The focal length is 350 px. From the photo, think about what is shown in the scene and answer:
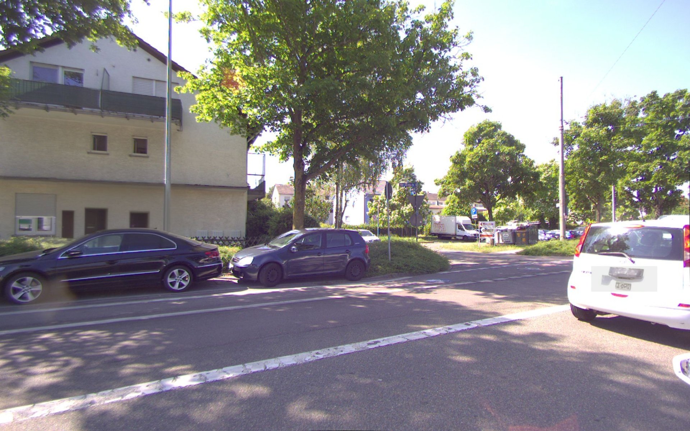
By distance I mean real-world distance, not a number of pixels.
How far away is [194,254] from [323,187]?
14.9 m

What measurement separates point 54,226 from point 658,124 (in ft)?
131

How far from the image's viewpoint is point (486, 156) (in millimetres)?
26605

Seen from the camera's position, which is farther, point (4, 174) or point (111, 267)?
point (4, 174)

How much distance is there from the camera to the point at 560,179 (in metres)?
22.4

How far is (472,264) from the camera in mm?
14185

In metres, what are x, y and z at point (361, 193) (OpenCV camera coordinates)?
(2.31, -3.94, 59.84)

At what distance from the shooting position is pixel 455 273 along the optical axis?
11.4 metres

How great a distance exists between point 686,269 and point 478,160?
25034 millimetres

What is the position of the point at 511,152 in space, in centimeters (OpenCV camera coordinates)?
(1181, -458, 2557)

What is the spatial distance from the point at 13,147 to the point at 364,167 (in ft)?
51.4

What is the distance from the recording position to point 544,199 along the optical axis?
68137 millimetres

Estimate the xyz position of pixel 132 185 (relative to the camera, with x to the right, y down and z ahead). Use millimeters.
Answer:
(-10019, -1457, 16470)

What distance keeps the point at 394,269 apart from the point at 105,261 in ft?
26.1

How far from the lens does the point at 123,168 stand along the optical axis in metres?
16.4

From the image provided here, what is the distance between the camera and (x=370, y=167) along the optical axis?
2049 centimetres

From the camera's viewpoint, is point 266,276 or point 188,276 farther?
point 266,276

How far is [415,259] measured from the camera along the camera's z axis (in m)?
12.5

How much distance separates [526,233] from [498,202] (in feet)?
89.7

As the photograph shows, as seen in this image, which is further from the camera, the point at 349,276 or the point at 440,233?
the point at 440,233

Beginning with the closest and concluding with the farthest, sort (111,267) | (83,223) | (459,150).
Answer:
(111,267) < (83,223) < (459,150)

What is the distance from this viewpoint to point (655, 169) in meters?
27.0

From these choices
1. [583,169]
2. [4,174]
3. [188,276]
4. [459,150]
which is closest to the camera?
[188,276]
